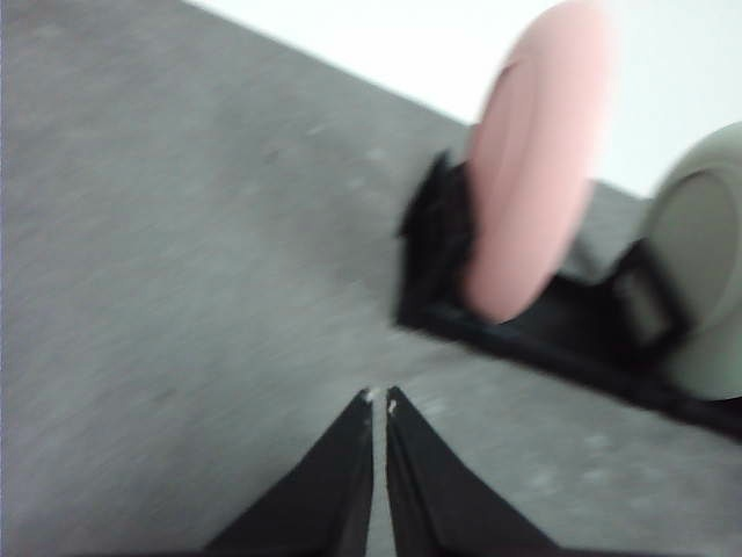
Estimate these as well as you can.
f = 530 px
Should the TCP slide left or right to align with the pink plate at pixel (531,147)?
The answer is right.
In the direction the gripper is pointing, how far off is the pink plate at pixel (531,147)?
I'd say 0.167 m.
